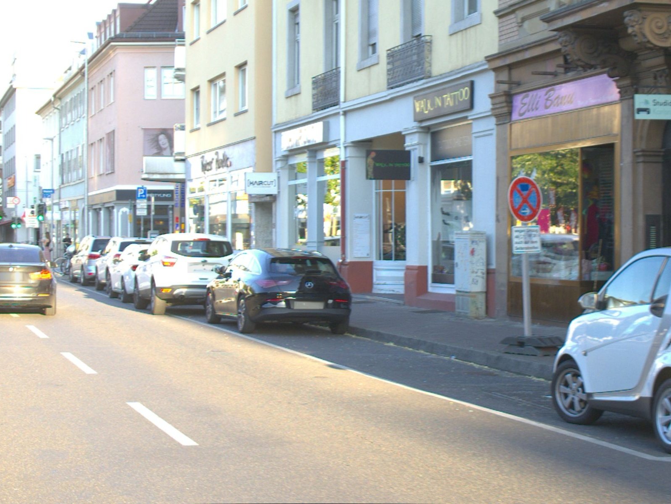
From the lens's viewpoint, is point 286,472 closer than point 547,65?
Yes

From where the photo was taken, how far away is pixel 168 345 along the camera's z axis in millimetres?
20864

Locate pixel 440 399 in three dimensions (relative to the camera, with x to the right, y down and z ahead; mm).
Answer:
(1057, 1480, 14555)

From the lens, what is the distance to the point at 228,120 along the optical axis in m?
48.0

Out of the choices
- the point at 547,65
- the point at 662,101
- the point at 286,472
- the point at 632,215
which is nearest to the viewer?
the point at 286,472

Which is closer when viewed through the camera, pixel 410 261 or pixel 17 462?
pixel 17 462

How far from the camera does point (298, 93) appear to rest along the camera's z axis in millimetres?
39153

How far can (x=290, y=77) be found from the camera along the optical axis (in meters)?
39.9

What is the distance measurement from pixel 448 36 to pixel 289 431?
56.4 ft

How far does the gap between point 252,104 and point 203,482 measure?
36589 mm

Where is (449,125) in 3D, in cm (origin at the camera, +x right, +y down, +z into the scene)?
(225, -248, 2838)

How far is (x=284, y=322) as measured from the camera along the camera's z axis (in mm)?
23831

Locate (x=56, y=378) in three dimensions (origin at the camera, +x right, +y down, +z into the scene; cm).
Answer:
(-304, 137, 1562)

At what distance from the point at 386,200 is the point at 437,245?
15.9 ft

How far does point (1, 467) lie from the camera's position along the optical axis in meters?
9.62

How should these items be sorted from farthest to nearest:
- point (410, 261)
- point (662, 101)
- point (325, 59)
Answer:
point (325, 59)
point (410, 261)
point (662, 101)

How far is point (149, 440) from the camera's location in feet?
36.2

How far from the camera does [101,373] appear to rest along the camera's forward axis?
1638cm

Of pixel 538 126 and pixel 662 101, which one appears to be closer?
pixel 662 101

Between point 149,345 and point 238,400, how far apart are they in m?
6.96

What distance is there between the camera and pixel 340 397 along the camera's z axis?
569 inches

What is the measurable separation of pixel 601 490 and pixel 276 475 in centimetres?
209

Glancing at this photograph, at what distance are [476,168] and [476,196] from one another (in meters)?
0.60
